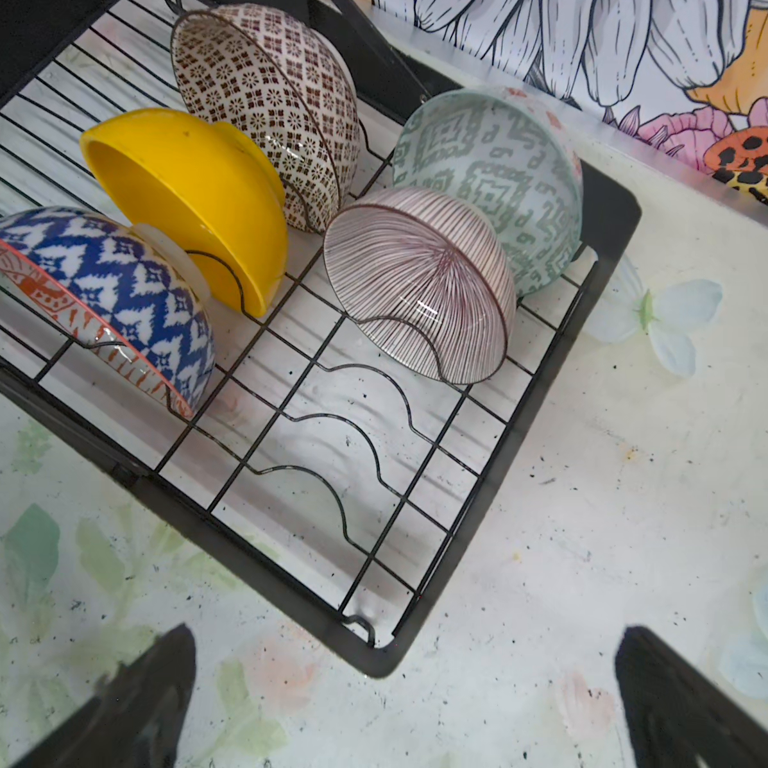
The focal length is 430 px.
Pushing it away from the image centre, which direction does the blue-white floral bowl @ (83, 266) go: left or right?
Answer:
left
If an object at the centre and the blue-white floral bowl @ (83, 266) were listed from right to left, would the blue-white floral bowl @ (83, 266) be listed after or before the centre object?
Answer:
after
